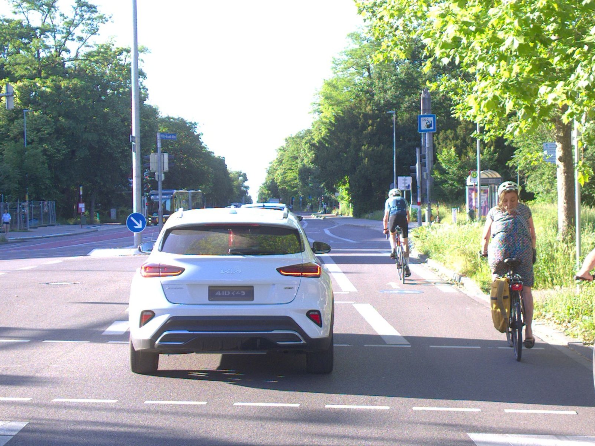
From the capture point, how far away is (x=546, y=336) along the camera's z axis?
14.9m

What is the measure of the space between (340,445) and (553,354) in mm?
5419

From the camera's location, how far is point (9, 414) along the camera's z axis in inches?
370

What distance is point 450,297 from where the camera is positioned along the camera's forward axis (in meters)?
20.3

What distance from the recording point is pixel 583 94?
1308 centimetres

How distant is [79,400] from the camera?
10064mm

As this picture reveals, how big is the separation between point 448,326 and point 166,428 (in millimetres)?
7641

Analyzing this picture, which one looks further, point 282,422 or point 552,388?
point 552,388

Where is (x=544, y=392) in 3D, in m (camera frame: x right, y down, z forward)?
(2.06, 1.41, 10.68)

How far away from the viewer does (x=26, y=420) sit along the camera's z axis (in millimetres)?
9263

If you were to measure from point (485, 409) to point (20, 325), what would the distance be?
7.79 meters

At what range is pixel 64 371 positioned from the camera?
11.7 m

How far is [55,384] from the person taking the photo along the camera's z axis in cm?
1088

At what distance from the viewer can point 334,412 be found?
31.4 ft

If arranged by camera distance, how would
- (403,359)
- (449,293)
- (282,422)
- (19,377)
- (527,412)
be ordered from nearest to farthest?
(282,422)
(527,412)
(19,377)
(403,359)
(449,293)

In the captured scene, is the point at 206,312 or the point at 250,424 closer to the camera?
the point at 250,424

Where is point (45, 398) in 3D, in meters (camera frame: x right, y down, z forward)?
(-1.99, 1.39, 10.10)

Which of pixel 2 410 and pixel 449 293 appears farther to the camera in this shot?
pixel 449 293

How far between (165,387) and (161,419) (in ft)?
5.31

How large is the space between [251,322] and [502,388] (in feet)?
7.58

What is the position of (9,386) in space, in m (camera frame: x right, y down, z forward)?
(-2.42, 1.37, 10.71)

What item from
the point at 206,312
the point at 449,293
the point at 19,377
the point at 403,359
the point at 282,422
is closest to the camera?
the point at 282,422

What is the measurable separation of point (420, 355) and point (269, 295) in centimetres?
310
